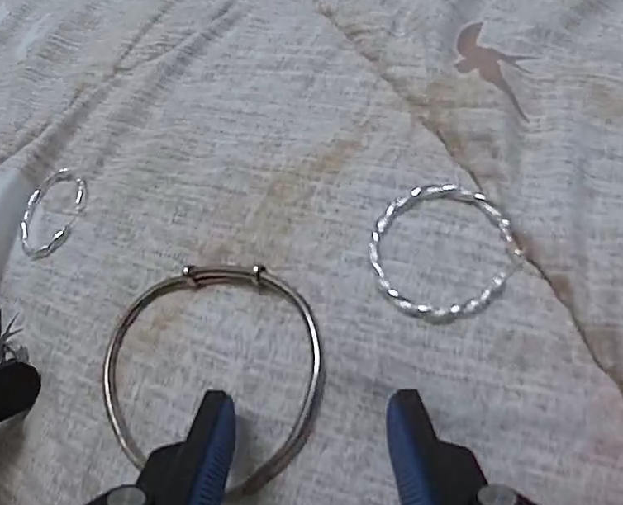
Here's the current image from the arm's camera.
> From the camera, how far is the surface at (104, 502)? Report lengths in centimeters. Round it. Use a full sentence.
The surface at (104, 502) appears at a camera distance of 7 centimeters.
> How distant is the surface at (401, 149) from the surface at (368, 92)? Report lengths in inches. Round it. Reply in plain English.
Straight-line distance, the surface at (368, 92) to the surface at (401, 149): 1 inch.
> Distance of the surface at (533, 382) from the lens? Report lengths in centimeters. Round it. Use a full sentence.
Looking through the camera, the surface at (533, 382) is about 11 centimeters away.
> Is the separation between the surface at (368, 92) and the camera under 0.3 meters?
yep
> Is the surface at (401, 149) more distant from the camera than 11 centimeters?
yep
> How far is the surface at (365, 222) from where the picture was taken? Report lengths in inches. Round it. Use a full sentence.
The camera is separated from the surface at (365, 222) by 6 inches.
